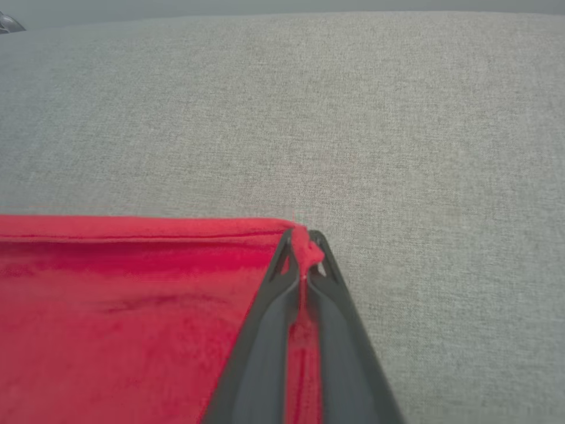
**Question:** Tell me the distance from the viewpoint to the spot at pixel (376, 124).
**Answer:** 185 mm

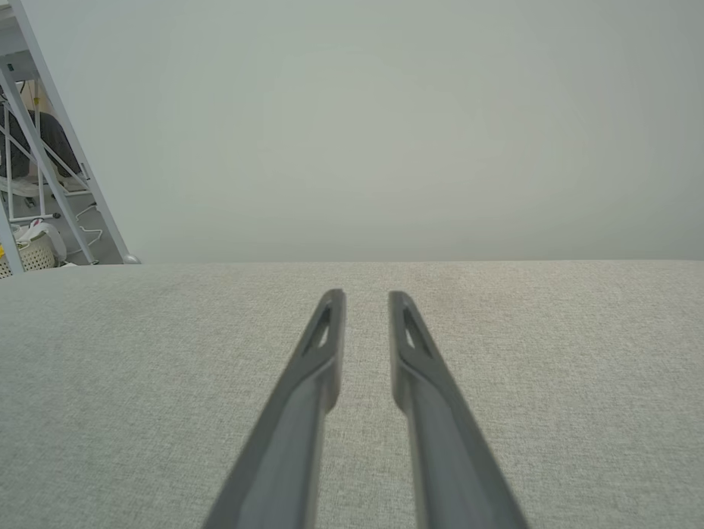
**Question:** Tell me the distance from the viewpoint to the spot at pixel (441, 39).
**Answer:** 432 mm

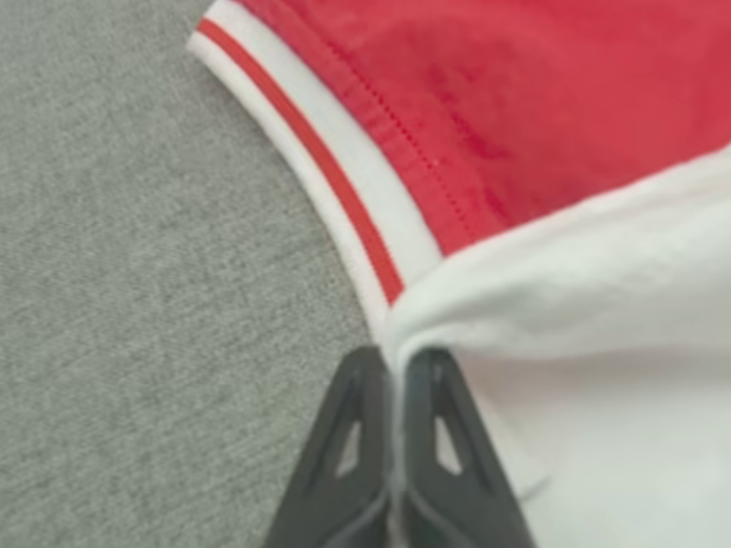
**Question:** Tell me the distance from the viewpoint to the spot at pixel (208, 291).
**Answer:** 138 mm

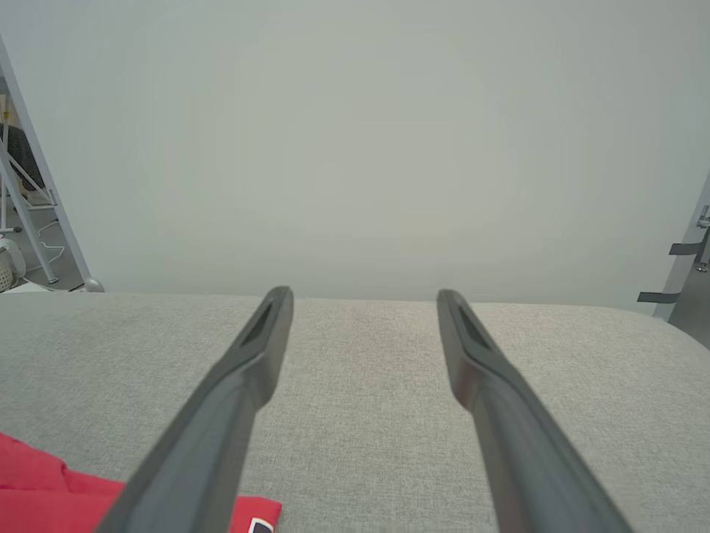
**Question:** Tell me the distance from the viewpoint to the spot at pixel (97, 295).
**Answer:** 481 mm

